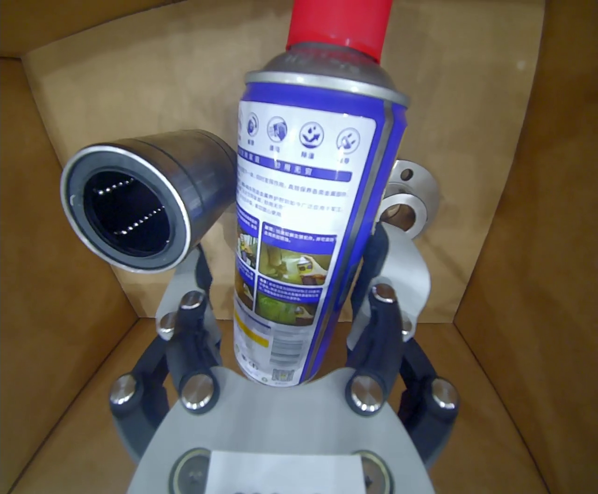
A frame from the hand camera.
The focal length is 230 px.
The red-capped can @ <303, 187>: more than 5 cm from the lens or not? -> yes
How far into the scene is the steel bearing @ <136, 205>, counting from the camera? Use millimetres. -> 94 mm
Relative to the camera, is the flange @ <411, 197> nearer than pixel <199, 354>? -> no
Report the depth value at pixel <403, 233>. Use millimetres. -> 99 mm
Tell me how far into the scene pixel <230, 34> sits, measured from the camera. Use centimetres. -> 10.1 cm
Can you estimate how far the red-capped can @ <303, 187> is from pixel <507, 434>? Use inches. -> 7.0 in
